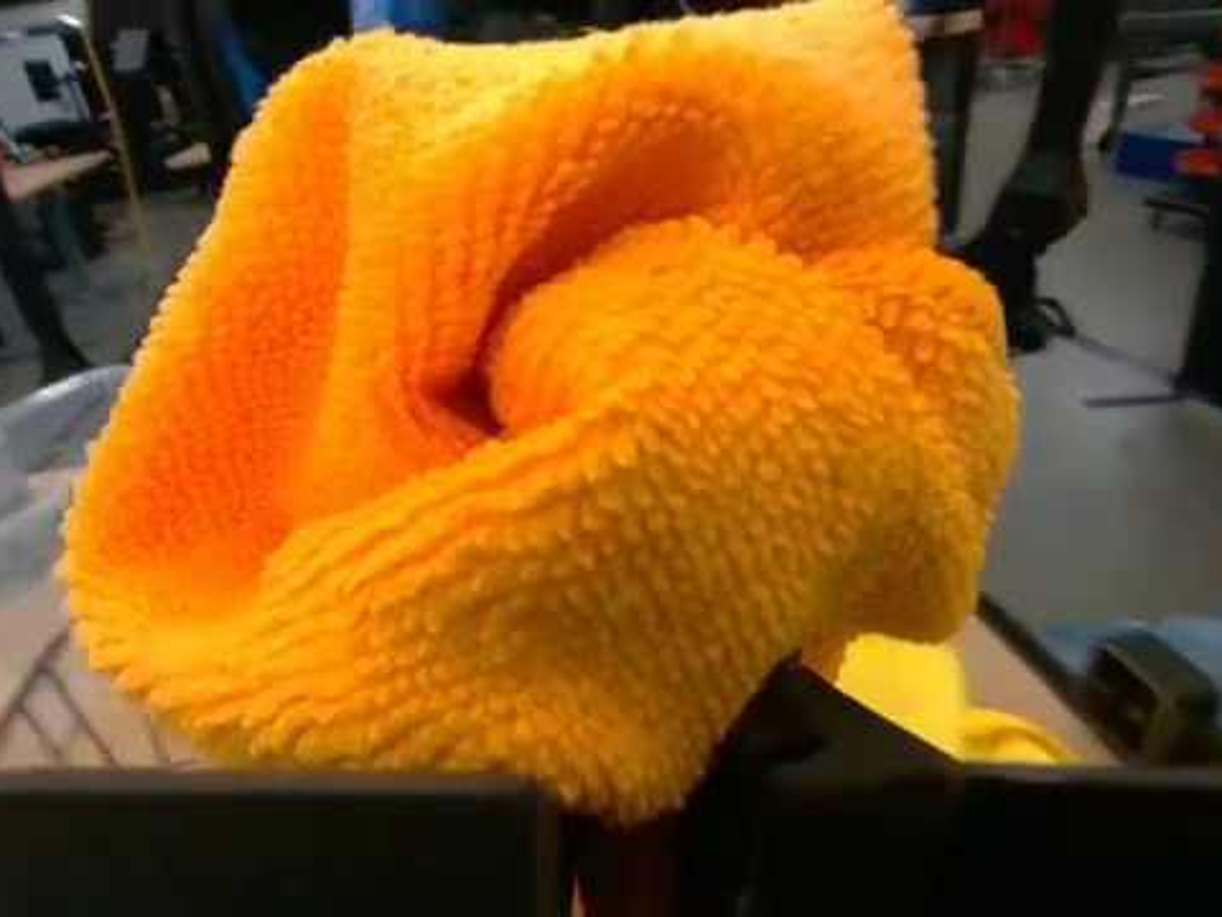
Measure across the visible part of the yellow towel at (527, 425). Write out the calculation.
Actual size ≈ 9.0 cm
Endpoints: (92, 457), (1013, 390)
Size in pixels = √((1013 - 92)² + (457 - 390)²) = 923 px
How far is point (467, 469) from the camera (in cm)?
6.3
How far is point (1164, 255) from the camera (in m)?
3.301
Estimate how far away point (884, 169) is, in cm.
7.5
